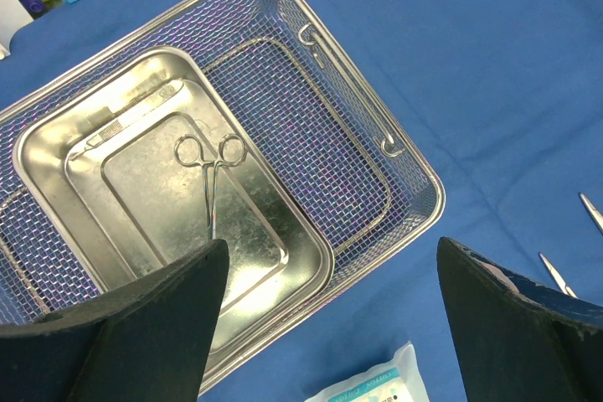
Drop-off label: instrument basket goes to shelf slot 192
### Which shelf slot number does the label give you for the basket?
The label gives shelf slot 192.

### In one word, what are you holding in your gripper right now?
Nothing

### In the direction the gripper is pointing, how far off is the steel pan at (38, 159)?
5.2 in

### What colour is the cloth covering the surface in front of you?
The cloth is blue.

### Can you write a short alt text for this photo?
A robot gripper above a metal tray with a scissor-handled instrument in it, set inside a wire mesh basket.

